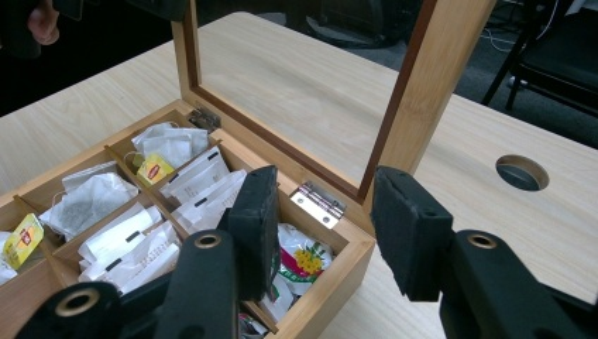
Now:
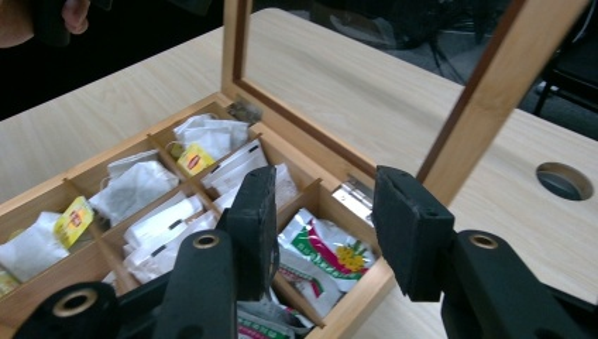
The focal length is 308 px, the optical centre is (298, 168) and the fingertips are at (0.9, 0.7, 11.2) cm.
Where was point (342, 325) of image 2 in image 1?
[294, 329]
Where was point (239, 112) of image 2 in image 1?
[199, 119]
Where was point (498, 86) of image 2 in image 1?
[422, 90]
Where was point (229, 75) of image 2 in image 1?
[186, 82]
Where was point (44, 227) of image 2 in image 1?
out of view
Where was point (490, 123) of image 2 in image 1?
[419, 126]
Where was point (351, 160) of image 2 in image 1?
[306, 164]
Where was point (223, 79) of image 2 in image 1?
[181, 87]
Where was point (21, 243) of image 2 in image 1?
out of view
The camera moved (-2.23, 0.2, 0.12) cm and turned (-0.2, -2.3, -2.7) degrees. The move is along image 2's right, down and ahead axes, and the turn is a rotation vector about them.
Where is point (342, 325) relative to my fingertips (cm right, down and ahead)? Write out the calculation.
In image 1: (294, 329)
Lens distortion: small
Corrected for the turn = (294, 329) rotated by (0.2, 2.3, 2.7) degrees = (299, 328)
Shift in x = 299 - 342 = -43 px
Pixels from centre = 299 - 298 = 1 px
Depth = (focal length * move right - pixels from centre * move ahead) / shift = (308 * (-2.23) - 1 * 0.12) / (-43) = (-686.84 - 0.12) / (-43) = -686.96 / (-43) = 16.0 cm
Right of the camera = (x - centre x) * depth / focal length = (342 - 298) * 16.0 / 308 = 2.3 cm
Down from the camera = (y - centre y) * depth / focal length = (325 - 168) * 16.0 / 308 = 8.2 cm
Offset = (right, down, depth) - fingertips = (2.3, 8.2, 16.0) - (0.9, 0.7, 11.2) = (1.4, 7.5, 4.8) cm
Is that point where the fingertips would close? no
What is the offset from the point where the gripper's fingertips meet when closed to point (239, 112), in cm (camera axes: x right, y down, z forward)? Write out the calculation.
In image 1: (199, 119)
Lens distortion: small
Corrected for the turn = (199, 119) rotated by (0.2, 2.3, 2.7) degrees = (215, 114)
Shift in x = 215 - 239 = -24 px
Pixels from centre = 215 - 298 = -83 px
Depth = (focal length * move right - pixels from centre * move ahead) / shift = (308 * (-2.23) - (-83) * 0.12) / (-24) = (-686.84 - (-9.96)) / (-24) = -676.88 / (-24) = 28.2 cm
Right of the camera = (x - centre x) * depth / focal length = (239 - 298) * 28.2 / 308 = -5.4 cm
Down from the camera = (y - centre y) * depth / focal length = (112 - 168) * 28.2 / 308 = -5.1 cm
Offset = (right, down, depth) - fingertips = (-5.4, -5.1, 28.2) - (0.9, 0.7, 11.2) = (-6.3, -5.8, 17.0) cm
Is that point where the fingertips would close? no
